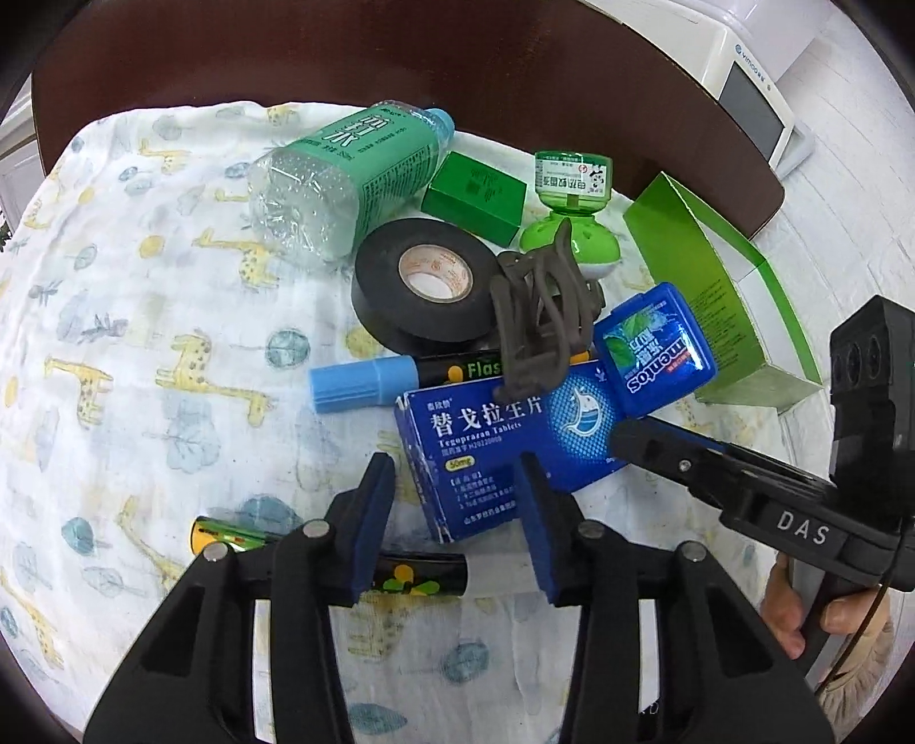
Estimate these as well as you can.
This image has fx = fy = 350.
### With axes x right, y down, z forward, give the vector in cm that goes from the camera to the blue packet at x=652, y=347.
(9.1, -1.3, 14.6)

